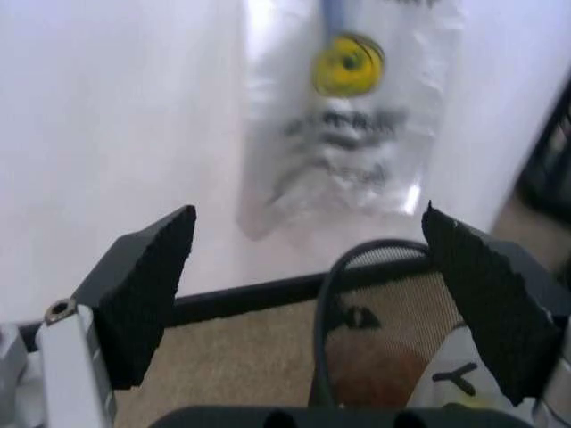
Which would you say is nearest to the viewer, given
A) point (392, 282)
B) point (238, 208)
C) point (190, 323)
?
point (238, 208)

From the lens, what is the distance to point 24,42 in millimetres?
276

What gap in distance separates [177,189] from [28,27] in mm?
188

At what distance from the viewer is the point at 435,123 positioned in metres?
0.433

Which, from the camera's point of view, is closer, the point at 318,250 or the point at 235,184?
the point at 235,184

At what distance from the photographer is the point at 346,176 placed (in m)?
0.445

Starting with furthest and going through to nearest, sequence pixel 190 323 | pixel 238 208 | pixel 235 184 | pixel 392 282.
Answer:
1. pixel 392 282
2. pixel 190 323
3. pixel 235 184
4. pixel 238 208

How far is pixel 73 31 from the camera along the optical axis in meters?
0.284

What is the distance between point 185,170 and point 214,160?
1.58 inches

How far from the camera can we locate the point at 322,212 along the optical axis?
1.600 feet

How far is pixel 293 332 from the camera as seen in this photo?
0.541 meters

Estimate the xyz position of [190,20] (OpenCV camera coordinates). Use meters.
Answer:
(-0.102, -0.160, 0.312)

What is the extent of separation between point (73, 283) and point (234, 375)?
258 mm

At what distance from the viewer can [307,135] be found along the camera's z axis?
0.381m

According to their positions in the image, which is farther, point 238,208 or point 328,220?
point 328,220

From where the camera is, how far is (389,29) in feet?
1.188

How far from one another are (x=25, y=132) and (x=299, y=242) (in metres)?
0.380

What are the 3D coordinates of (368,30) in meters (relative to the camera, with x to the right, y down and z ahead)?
(0.106, -0.174, 0.360)

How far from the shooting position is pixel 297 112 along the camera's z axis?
346mm

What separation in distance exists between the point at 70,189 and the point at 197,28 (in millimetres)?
211

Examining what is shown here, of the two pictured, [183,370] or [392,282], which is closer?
[183,370]

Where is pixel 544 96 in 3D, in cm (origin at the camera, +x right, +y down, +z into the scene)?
(50.7, -17.5, 56.0)

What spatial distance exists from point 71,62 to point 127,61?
0.052 metres
